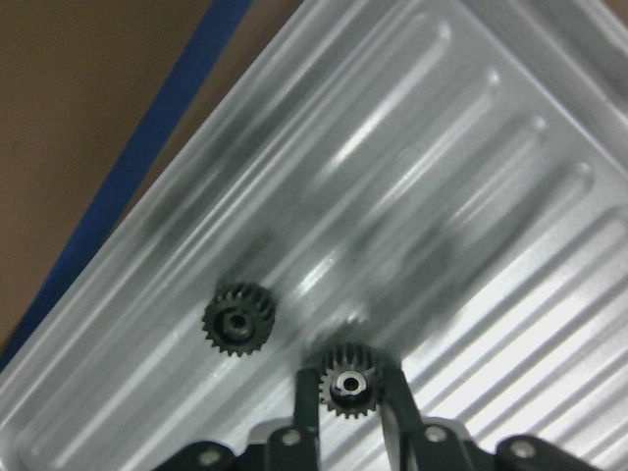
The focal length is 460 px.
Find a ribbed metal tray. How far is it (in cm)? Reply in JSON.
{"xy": [410, 169], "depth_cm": 14.1}
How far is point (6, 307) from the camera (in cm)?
16.0
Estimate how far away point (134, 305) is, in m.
0.16
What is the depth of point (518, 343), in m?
0.15
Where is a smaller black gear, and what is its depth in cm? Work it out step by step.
Position in the image: (238, 319)
Opposite edges: (238, 283), (238, 355)
Apparent size = 355 - 283 = 72 px
Actual size ~ 2.3 cm
Distance = focal length * actual size / apparent size = 460 * 2.3 / 72 = 14.7 cm
